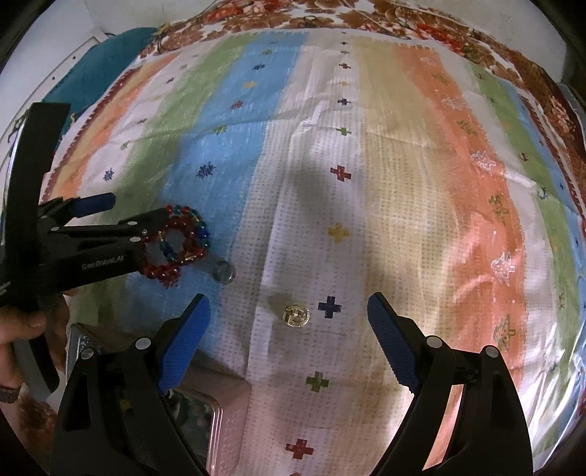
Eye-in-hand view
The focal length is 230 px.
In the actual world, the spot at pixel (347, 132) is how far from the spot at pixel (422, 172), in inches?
That's roughly 3.5 inches.
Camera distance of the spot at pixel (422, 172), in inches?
Maybe 7.5 inches.
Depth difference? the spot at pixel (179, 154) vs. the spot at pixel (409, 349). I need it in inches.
The spot at pixel (179, 154) is 6.5 inches farther back.
